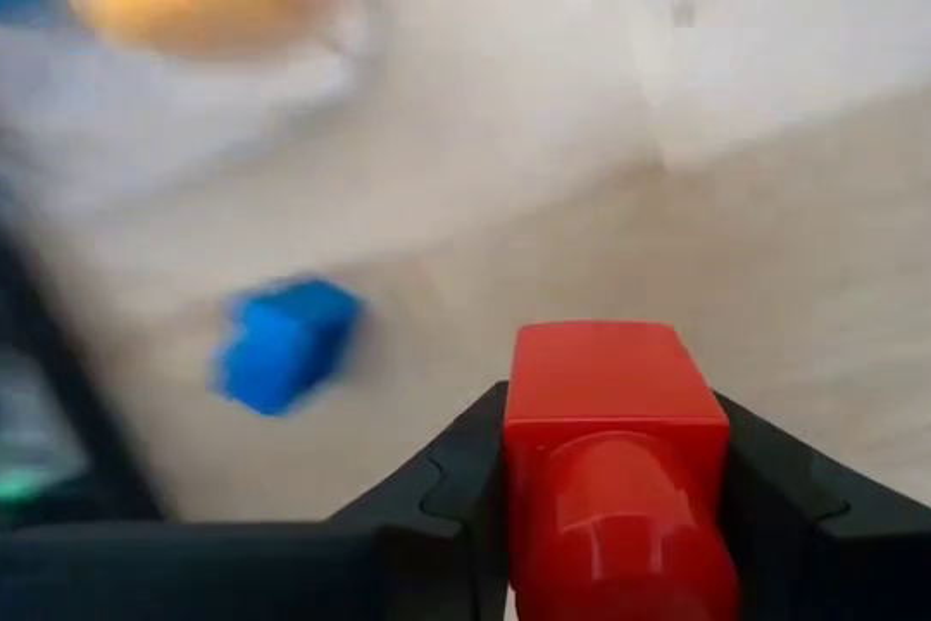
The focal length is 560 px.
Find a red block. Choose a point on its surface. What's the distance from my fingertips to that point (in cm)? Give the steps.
Where the fingertips would meet: pixel (592, 413), depth ≈ 11.0 cm
Red block: pixel (614, 414), depth ≈ 7.7 cm
Forward = object depth − fingertip depth = 7.7 − 11.0 = -3.3 cm
Right of the fingertips ≈ 0.0 cm
Down from the fingertips ≈ -0.5 cm
Total distance = √(forward² + right² + down²) = √((-3.3)² + 0.0² + (-0.5)²) = 3.3 cm
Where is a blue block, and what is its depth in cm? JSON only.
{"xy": [297, 319], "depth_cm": 15.5}
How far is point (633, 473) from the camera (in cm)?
6.9
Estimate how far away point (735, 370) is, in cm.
16.9
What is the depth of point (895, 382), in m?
0.162
